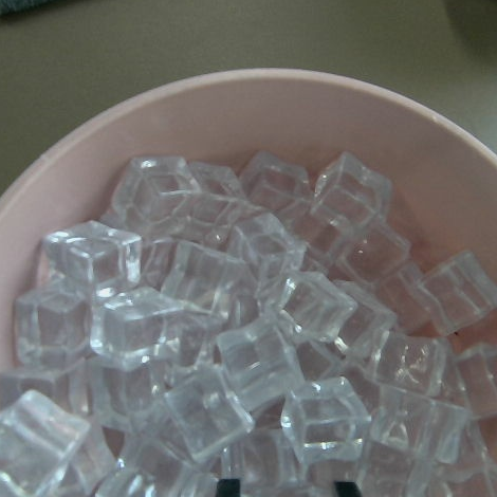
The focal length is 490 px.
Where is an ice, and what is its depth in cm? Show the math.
Location: (255, 349)
Edges: (245, 326), (277, 400)
Size in pixels = √((277 - 245)² + (400 - 326)²) = 81 px
Real size ≈ 2.8 cm
Depth = focal length × real size / size in pixels = 490 × 2.8 / 81 = 16.9 cm
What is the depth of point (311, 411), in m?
0.169
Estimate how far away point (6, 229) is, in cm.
13.9
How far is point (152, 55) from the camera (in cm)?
25.4
